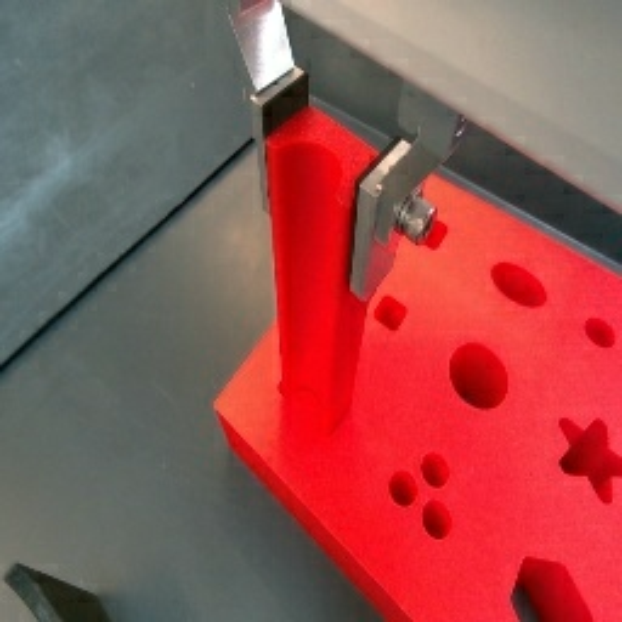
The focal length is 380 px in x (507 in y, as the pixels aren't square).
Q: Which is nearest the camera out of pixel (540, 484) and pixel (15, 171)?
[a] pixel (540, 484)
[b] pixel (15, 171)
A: a
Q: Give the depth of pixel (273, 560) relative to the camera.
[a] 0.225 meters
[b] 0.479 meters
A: a
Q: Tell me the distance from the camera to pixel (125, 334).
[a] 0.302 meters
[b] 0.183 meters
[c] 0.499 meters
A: a
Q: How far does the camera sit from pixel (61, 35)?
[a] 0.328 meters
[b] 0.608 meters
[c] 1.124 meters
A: a
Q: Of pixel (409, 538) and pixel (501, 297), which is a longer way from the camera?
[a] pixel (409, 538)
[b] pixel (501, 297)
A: b
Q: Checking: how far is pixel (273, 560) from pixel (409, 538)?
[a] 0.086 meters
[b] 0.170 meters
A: a
